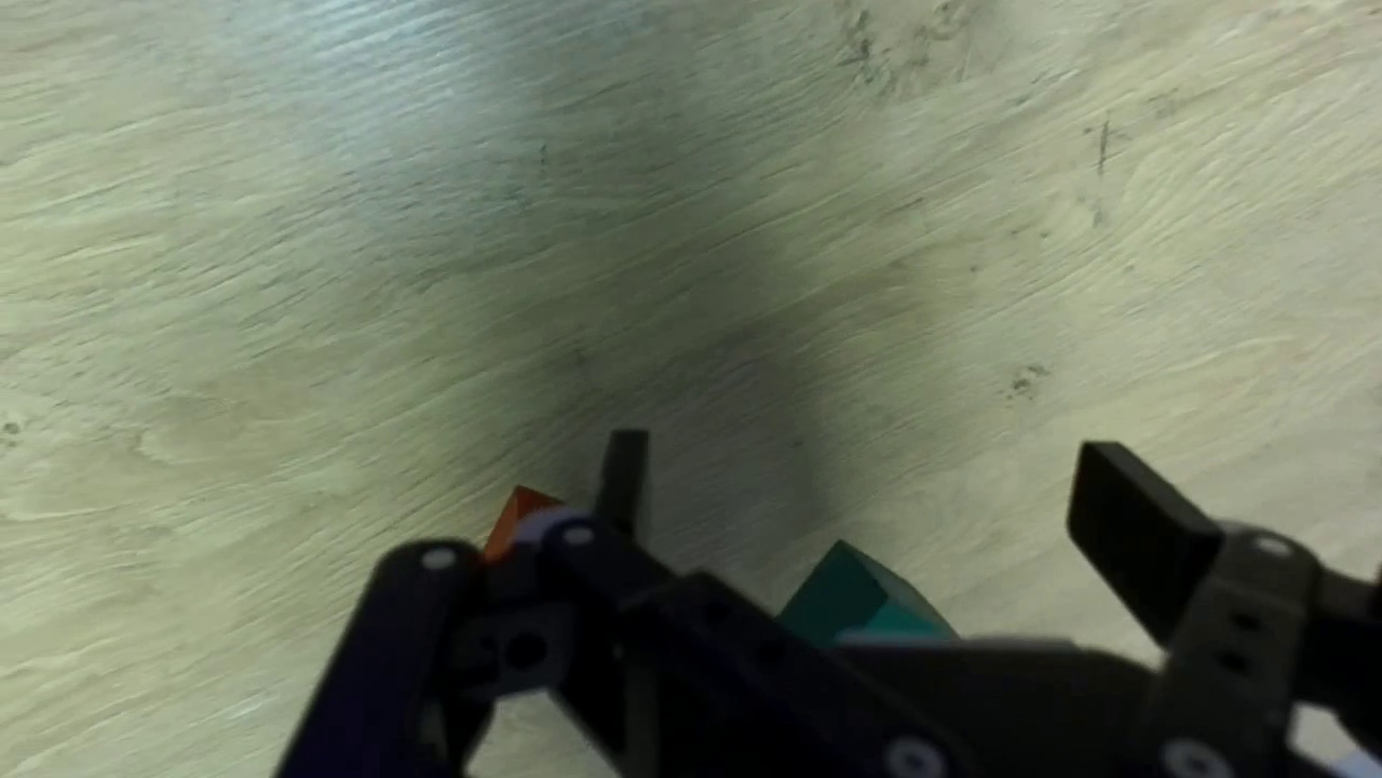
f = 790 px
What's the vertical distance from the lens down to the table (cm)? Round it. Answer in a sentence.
The camera is at 30 centimetres.
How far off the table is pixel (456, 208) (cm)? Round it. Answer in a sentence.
Its height is 0 centimetres.
